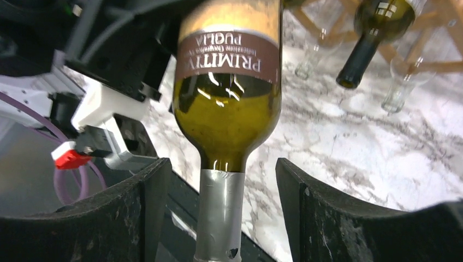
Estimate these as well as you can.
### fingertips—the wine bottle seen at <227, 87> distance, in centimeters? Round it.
5 centimeters

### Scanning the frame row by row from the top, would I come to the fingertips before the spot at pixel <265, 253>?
yes

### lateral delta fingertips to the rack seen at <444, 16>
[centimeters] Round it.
27 centimeters to the right

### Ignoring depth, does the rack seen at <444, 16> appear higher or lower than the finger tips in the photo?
higher

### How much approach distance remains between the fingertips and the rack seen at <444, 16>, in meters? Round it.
0.22 meters

